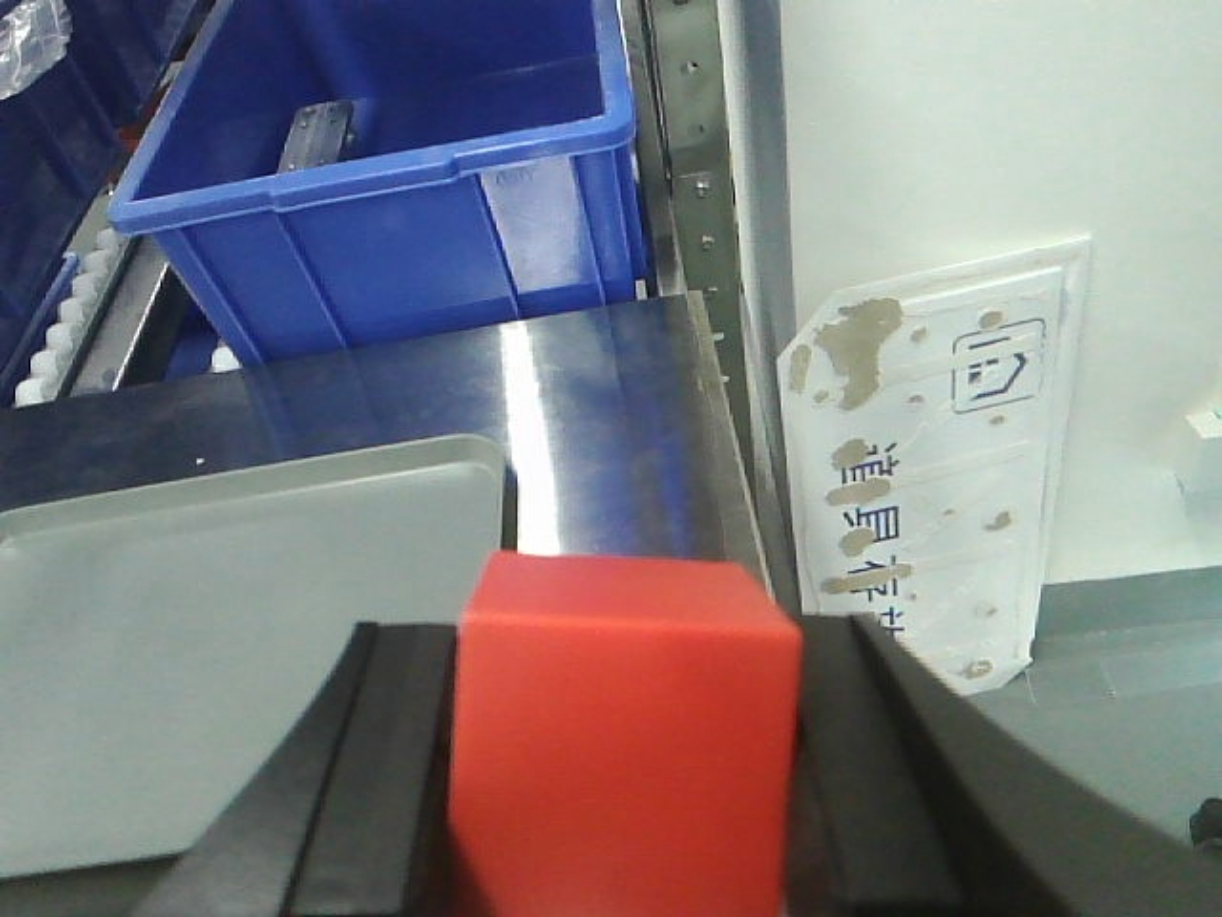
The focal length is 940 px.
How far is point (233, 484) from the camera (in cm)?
57.6
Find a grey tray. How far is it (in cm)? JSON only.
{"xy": [212, 612], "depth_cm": 51.0}
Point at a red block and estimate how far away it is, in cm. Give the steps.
Pixel: (621, 717)
Opposite edges: (454, 733), (797, 745)
Span in pixels = √((797 − 454)² + (745 − 733)²) = 343 px
True span ≈ 3.2 cm
Distance = focal length × true span / span in pixels = 940 × 3.2 / 343 = 8.8 cm
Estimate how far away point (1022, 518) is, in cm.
113.7
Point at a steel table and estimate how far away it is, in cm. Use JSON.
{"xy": [594, 402], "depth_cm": 59.3}
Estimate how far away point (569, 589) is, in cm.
9.8
